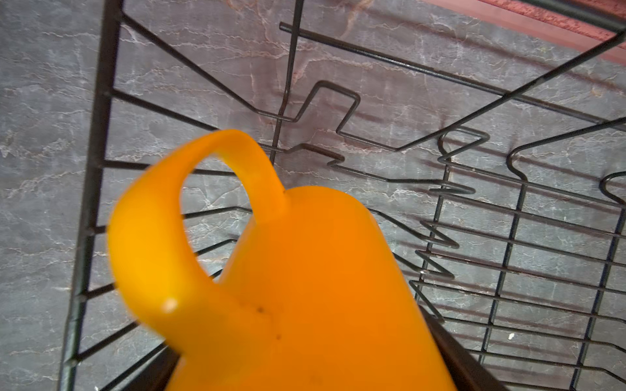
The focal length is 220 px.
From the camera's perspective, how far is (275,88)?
193mm

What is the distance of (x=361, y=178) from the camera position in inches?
8.07

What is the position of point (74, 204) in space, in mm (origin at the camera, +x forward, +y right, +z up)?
(188, -203, -8)

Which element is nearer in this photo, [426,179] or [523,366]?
[426,179]

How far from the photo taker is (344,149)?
0.662 feet

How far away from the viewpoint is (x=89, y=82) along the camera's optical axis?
182 millimetres

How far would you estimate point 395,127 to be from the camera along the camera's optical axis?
204 millimetres

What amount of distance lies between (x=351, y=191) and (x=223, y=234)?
12.3 centimetres

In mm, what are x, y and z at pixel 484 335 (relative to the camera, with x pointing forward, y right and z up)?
(231, 184, -139)

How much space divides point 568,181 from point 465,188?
11.3 centimetres

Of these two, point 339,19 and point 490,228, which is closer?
point 339,19

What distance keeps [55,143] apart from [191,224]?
126 mm

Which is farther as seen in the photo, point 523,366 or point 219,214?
point 523,366

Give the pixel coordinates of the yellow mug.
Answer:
(305, 287)

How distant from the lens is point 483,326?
22.9cm

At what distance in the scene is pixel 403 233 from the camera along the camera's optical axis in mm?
212

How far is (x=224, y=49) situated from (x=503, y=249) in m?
0.322

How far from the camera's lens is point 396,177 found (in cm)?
20.8
